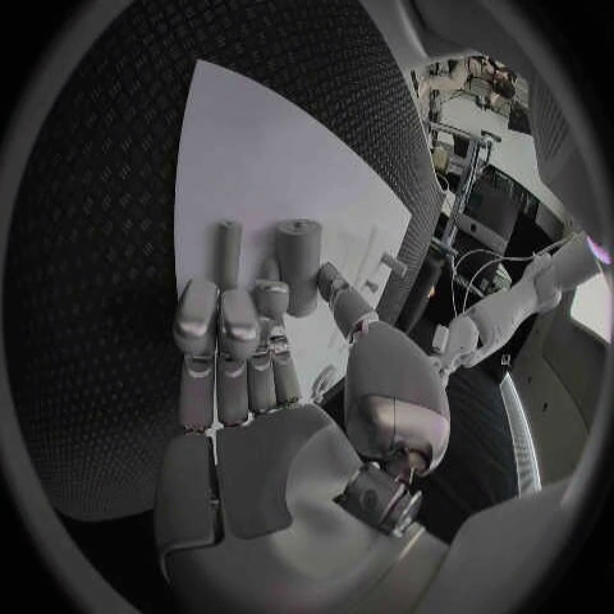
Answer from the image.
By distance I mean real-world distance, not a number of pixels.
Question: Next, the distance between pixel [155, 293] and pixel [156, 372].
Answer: 6.1 cm

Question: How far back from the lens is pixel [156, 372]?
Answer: 10.9 cm

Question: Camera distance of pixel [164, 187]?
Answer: 6.9 cm

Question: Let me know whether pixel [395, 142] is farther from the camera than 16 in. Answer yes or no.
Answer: no

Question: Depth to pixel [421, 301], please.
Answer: 130.9 cm

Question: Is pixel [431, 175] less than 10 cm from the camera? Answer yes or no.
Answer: no

